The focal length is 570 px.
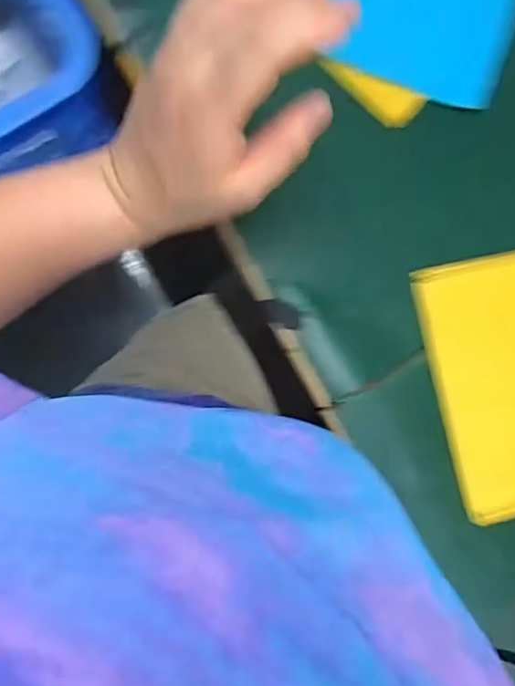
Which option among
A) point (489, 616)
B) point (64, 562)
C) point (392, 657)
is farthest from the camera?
point (489, 616)

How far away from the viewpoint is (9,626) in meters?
0.11

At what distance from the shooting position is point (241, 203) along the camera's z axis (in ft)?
0.97

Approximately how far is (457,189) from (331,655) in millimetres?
369

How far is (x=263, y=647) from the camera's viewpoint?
14.2 centimetres

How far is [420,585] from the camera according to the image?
24.6cm

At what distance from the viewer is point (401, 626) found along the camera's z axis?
0.690ft

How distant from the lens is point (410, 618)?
0.722ft

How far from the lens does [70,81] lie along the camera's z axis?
41.2 cm

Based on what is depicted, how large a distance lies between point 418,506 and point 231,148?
0.927 ft

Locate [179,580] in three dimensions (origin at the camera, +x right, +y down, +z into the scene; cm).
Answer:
(-1.9, 5.9, 14.0)

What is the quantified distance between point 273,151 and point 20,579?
0.23 meters

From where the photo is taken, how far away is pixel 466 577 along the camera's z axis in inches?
15.71

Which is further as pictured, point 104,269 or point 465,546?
point 104,269

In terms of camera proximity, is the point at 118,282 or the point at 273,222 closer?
the point at 273,222

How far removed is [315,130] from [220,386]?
293 mm

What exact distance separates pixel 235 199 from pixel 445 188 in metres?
0.22

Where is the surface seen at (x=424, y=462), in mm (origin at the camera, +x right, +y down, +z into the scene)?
(121, 87, 412)

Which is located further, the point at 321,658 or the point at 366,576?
the point at 366,576

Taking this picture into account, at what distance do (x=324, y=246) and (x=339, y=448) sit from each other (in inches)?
8.91

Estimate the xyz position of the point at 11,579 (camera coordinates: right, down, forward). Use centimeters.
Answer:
(-5.1, 4.9, 11.7)

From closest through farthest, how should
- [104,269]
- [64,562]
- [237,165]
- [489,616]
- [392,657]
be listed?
[64,562] < [392,657] < [237,165] < [489,616] < [104,269]

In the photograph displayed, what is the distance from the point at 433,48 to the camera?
0.41m
